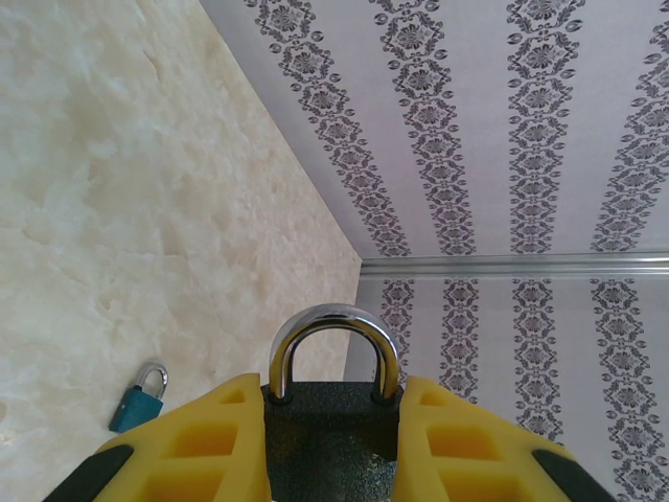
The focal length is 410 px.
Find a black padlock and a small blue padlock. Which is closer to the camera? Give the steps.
Black padlock: at (330, 431), depth ≈ 8.7 cm
Small blue padlock: at (140, 407), depth ≈ 33.8 cm
Compare the depths: 8.7 < 33.8
Closer: black padlock
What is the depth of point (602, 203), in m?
0.647
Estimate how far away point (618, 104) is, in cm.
49.1
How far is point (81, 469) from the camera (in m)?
0.058
